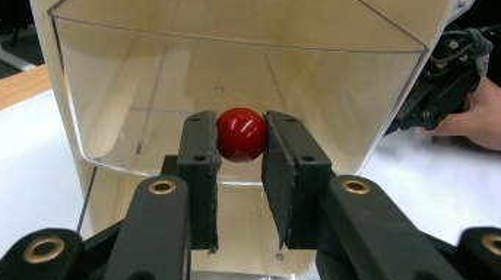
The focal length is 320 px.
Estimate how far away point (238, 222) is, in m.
0.222
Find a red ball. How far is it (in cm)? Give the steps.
Position in the image: (241, 134)
Endpoints: (240, 108), (243, 160)
Size in pixels = √((243 - 240)² + (160 - 108)²) = 52 px
Real size ≈ 1.8 cm
Depth = focal length · real size / size in pixels = 320 · 1.8 / 52 = 11.1 cm
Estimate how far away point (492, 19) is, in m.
0.313
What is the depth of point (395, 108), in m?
0.120
